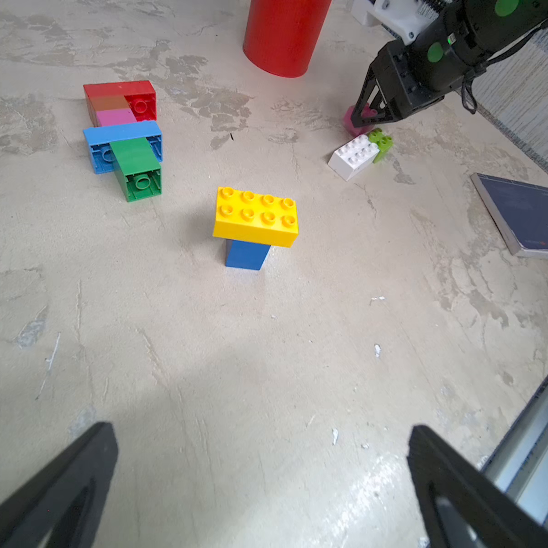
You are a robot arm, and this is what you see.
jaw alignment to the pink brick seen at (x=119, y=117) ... left 133 millimeters / up 75 millimeters
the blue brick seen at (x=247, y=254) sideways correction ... left 15 millimeters
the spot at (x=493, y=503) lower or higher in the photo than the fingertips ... lower
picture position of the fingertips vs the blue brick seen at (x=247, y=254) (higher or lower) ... lower
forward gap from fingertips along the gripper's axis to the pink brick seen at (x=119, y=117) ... 245 millimeters
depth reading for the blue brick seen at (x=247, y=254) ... 251 millimeters
